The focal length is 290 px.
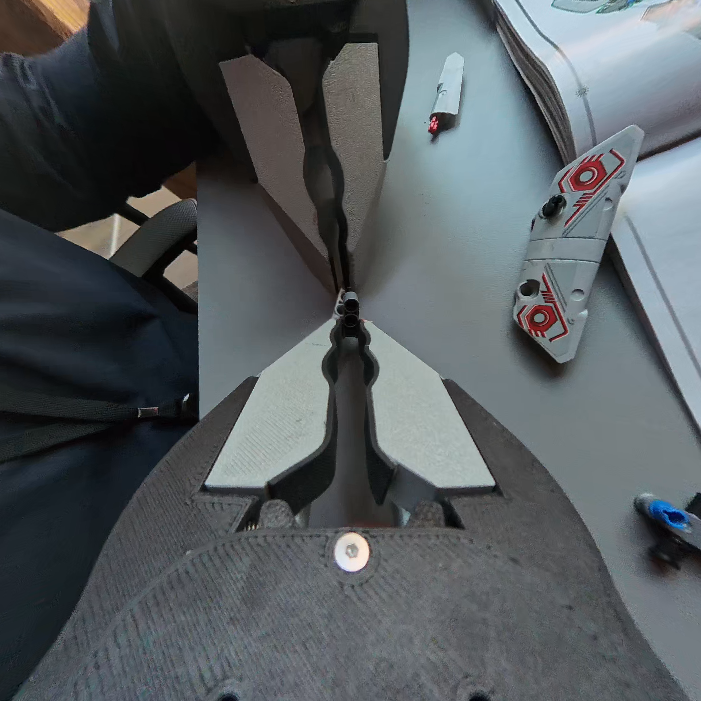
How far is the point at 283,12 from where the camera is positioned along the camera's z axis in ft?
0.359

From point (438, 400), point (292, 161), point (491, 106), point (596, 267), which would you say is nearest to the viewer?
point (438, 400)

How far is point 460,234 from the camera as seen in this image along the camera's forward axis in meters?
0.147

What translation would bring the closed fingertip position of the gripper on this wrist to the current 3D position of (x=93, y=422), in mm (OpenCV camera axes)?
(-199, 70, 75)

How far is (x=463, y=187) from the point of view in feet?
0.499

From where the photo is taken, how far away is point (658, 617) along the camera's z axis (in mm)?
92

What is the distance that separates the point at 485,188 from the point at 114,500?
32.3 cm

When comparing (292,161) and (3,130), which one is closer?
(292,161)

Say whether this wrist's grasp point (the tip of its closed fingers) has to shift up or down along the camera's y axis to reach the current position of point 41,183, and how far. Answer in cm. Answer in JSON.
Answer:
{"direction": "up", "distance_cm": 13.2}

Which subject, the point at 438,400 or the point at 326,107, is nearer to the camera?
the point at 438,400

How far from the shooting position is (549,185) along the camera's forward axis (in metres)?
0.134

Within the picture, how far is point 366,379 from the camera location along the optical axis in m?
0.117

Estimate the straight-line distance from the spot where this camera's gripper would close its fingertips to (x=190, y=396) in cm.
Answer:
20.3

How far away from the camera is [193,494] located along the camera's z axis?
62 mm

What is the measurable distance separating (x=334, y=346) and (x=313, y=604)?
3.11 inches

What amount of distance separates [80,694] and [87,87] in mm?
352

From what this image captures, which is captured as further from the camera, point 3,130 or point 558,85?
point 3,130

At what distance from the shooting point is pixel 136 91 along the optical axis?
8.78 inches

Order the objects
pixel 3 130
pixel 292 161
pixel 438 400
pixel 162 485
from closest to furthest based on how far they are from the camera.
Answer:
pixel 162 485 < pixel 438 400 < pixel 292 161 < pixel 3 130

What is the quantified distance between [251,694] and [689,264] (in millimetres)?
164

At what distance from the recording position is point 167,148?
25.9cm

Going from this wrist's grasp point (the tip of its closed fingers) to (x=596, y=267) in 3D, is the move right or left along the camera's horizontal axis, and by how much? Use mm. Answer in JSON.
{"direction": "right", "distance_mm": 90}

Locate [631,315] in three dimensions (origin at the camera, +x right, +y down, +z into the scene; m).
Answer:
(0.107, -0.013, 0.112)

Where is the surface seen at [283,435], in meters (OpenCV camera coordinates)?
(-0.017, 0.022, 0.076)

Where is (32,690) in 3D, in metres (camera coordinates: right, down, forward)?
(-0.043, 0.046, 0.039)
